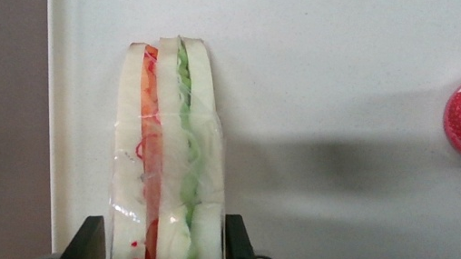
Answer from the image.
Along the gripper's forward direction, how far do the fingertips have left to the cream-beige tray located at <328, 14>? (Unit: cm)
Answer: Approximately 5.1 centimeters.
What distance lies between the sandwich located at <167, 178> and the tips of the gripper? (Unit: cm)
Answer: Approximately 3.3 centimeters.
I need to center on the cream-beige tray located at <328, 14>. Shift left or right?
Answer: Right.
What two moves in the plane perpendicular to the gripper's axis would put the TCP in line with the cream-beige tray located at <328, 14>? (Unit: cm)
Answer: 9.3 centimeters to the right, 9.5 centimeters up.
